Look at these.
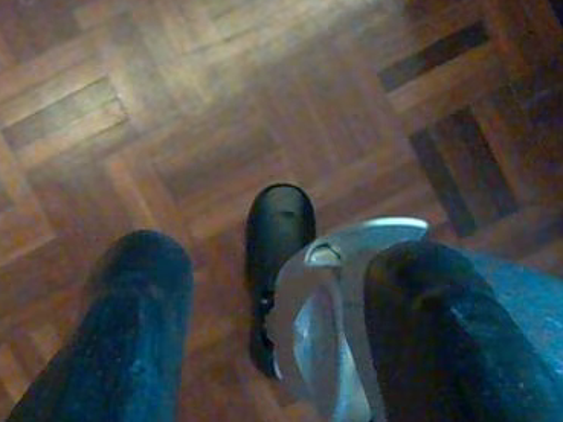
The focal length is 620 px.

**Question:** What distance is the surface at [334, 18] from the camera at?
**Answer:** 658mm

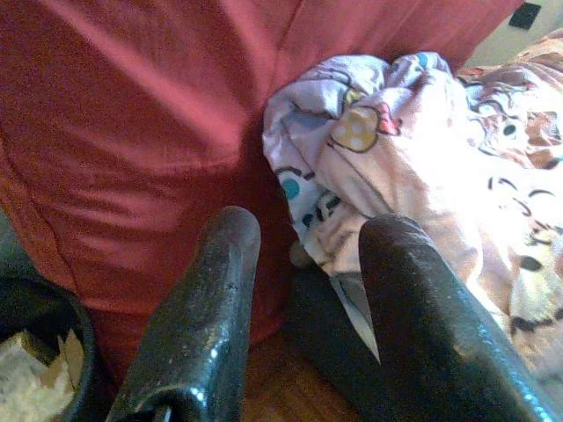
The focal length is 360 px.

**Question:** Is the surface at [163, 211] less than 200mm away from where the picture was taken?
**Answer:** no

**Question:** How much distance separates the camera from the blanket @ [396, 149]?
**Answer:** 379mm

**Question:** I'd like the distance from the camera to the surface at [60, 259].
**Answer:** 417mm

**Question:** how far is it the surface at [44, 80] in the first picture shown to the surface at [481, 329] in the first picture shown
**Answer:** 639mm

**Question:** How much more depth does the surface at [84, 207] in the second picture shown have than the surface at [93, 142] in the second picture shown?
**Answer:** 50mm

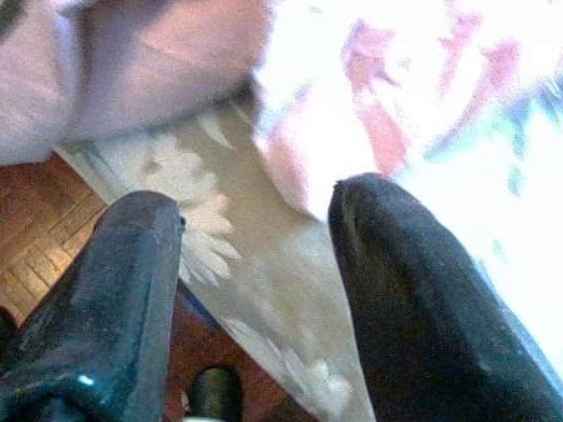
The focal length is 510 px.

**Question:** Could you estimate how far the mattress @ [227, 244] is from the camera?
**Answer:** 268mm

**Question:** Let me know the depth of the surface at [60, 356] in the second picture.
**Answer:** 538mm

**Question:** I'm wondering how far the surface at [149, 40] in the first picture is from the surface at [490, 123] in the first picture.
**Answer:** 372mm

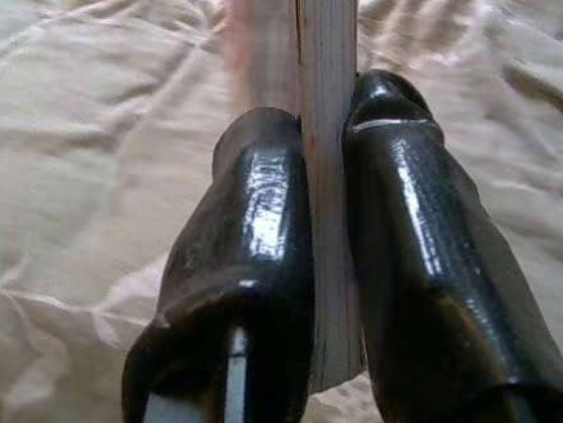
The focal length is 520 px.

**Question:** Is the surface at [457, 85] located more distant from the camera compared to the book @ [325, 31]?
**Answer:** yes

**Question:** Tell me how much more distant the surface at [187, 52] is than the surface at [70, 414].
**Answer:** 97mm

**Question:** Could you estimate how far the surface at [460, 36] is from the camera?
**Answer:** 341mm

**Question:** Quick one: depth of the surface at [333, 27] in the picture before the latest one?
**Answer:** 195mm

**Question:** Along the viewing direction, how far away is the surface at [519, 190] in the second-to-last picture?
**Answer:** 242mm

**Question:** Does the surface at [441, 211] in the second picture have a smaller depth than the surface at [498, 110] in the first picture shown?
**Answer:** yes

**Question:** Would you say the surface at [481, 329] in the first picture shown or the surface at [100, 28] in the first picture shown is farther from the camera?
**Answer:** the surface at [100, 28] in the first picture shown

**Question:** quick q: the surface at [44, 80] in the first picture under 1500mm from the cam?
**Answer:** yes

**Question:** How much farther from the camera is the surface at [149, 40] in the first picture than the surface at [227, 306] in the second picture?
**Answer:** 578mm

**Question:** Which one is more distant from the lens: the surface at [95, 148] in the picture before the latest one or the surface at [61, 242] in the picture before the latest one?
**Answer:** the surface at [61, 242] in the picture before the latest one

